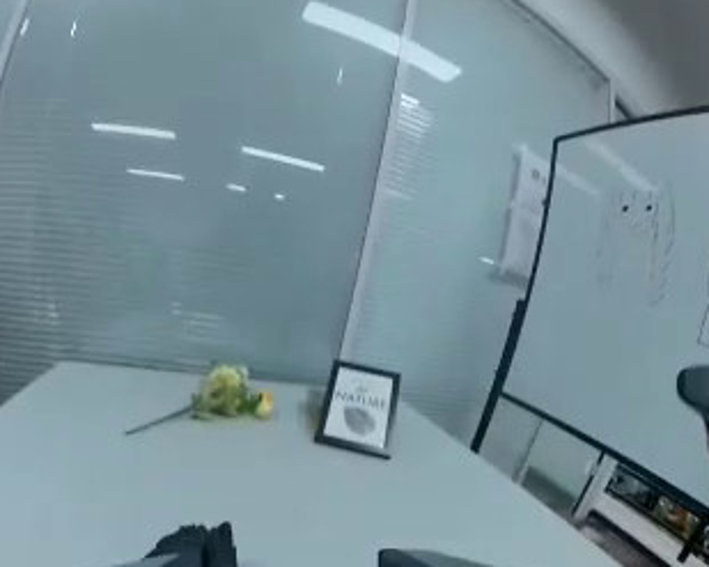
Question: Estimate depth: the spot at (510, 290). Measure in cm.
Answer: 135.1 centimetres

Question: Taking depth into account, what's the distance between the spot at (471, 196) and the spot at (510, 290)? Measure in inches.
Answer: 15.4 inches

